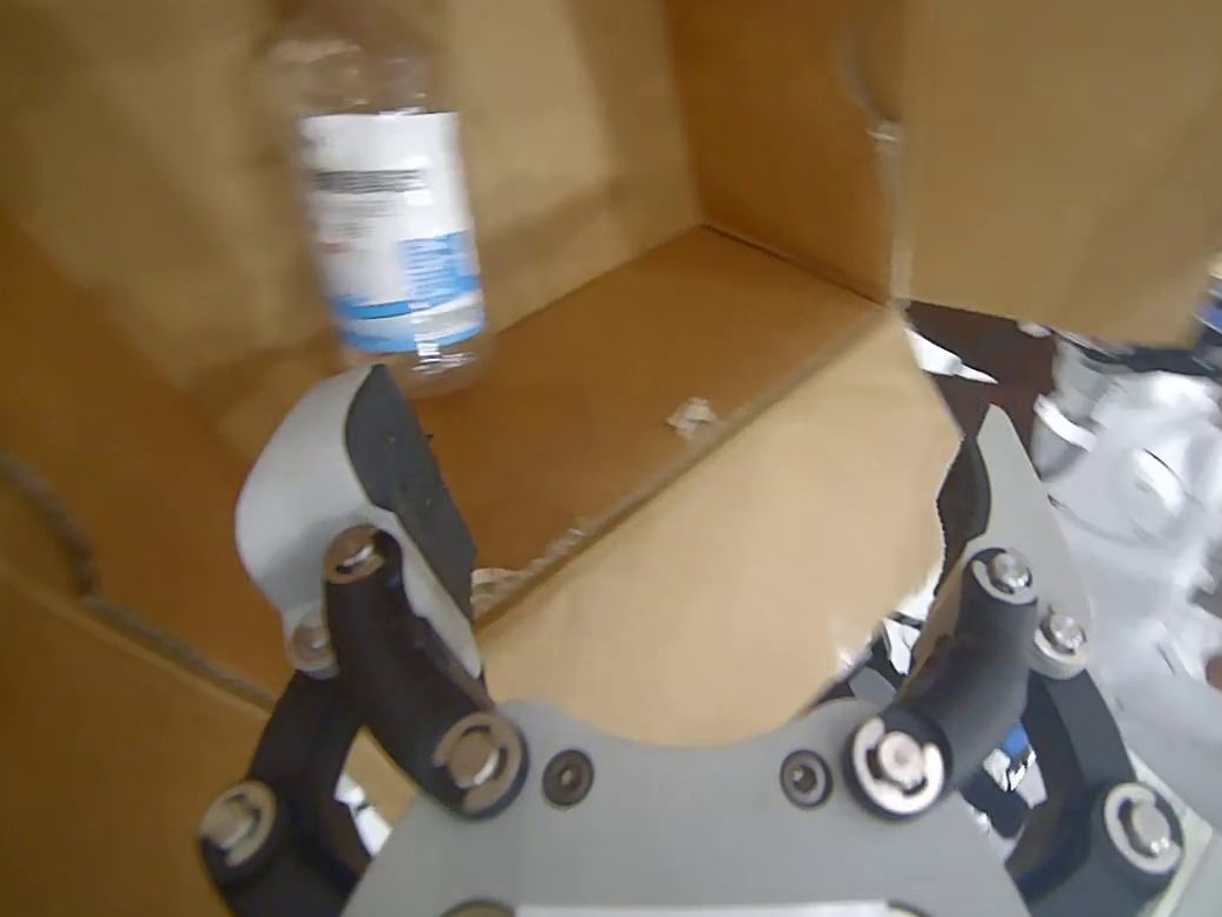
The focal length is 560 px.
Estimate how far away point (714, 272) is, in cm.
33.1
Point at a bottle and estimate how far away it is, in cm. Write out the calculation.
Pixel: (372, 138)
Opposite edges: (295, 166), (458, 125)
Size in pixels = sqrt((458 - 295)**2 + (166 - 125)**2) = 168 px
True size ~ 6.1 cm
Distance from the camera = focal length * true size / size in pixels = 560 * 6.1 / 168 = 20.3 cm
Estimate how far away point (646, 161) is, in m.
0.33
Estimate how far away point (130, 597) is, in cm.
13.2
